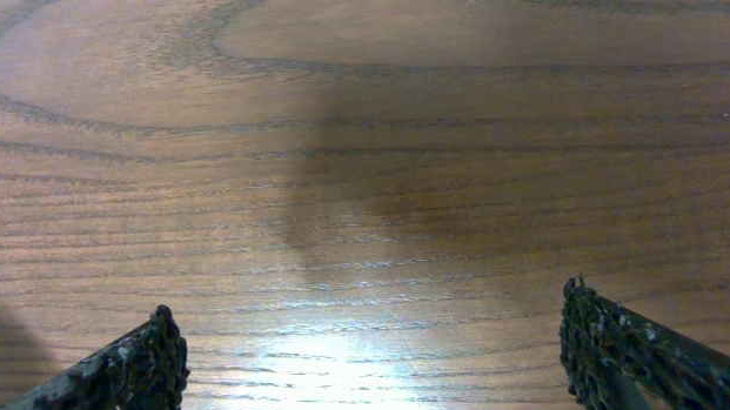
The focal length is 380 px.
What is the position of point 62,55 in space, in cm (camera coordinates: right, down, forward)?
(-13.3, -6.6, 16.3)

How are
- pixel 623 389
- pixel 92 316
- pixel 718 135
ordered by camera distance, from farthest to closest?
pixel 92 316 > pixel 718 135 > pixel 623 389

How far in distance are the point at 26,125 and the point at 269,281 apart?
0.427 feet

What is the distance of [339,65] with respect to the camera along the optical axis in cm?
15.0

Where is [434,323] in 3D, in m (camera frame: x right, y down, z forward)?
(0.026, 0.044, 0.142)

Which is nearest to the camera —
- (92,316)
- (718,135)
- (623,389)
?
(623,389)

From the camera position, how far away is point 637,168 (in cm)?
13.6

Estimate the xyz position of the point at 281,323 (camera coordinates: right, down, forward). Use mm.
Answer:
(-33, 46, 149)

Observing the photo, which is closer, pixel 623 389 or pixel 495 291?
pixel 623 389

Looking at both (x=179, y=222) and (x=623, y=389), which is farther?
(x=179, y=222)

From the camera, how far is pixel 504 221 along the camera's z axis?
141mm

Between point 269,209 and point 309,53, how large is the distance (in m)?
0.064

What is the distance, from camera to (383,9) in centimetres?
14.9

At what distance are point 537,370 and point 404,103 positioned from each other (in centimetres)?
10.9

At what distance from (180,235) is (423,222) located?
9.8cm

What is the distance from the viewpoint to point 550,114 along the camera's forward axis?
14.0 cm

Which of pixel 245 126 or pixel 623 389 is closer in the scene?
pixel 623 389

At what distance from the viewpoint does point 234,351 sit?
0.151 meters

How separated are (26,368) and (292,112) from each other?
0.518ft

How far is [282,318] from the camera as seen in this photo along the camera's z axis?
0.488ft

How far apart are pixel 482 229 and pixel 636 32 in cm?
9.1

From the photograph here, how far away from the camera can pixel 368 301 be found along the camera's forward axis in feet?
0.477

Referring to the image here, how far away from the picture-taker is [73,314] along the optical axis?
0.159 m
